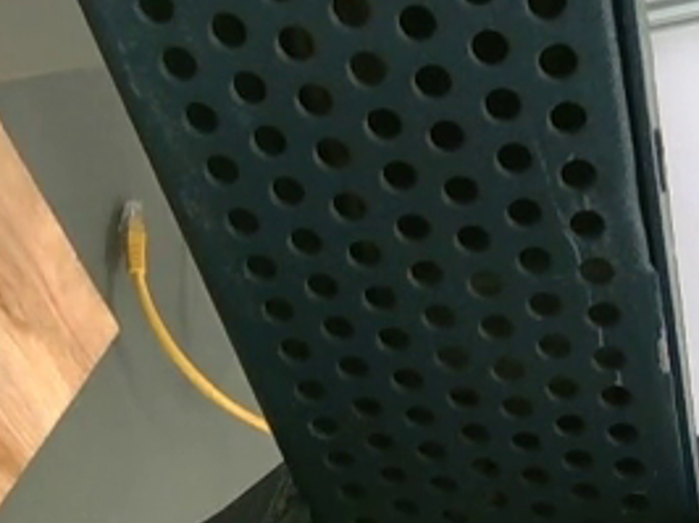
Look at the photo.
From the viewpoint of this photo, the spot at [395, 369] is 10.1 cm away.
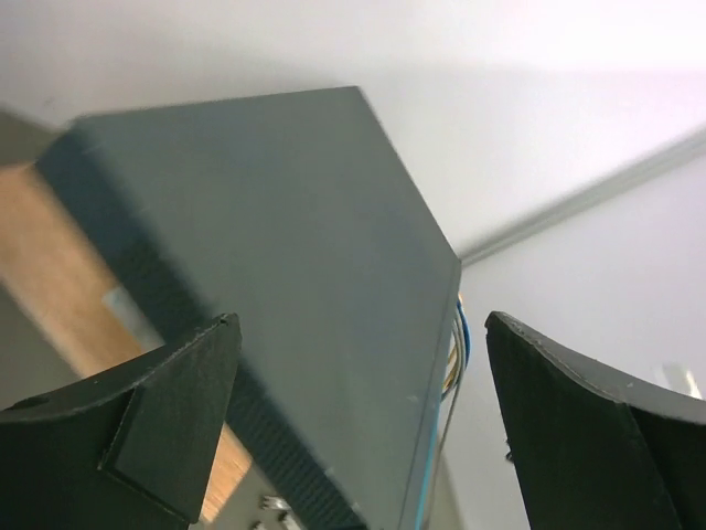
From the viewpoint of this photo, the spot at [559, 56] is 61.7 cm away.
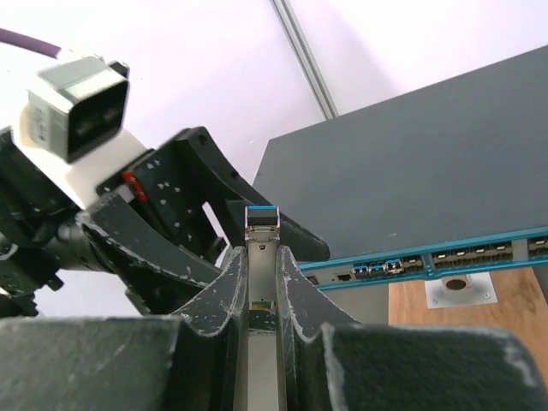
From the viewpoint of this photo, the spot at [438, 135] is 37.0 cm away.
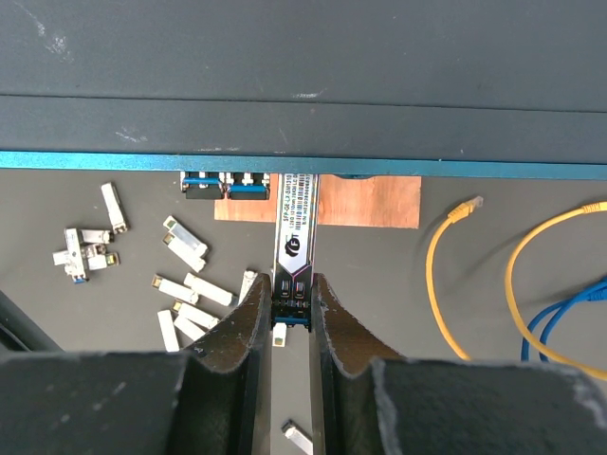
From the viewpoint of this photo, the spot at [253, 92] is 10.8 cm away.
